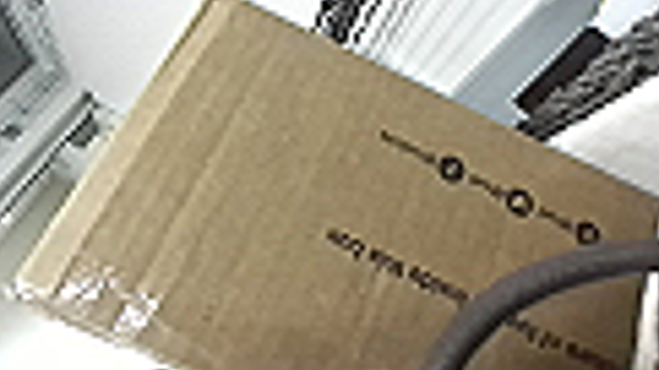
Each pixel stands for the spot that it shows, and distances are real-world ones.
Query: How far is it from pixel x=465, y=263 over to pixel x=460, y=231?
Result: about 1.0 centimeters
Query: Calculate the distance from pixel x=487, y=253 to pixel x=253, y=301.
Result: about 7.4 centimeters
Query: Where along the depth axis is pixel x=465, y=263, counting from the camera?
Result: about 14.8 centimeters
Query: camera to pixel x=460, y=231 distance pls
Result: about 15.0 centimeters
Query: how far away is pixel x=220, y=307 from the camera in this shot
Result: about 13.2 centimeters
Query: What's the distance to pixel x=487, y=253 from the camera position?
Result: about 15.1 centimeters
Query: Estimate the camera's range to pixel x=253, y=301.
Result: about 13.3 centimeters
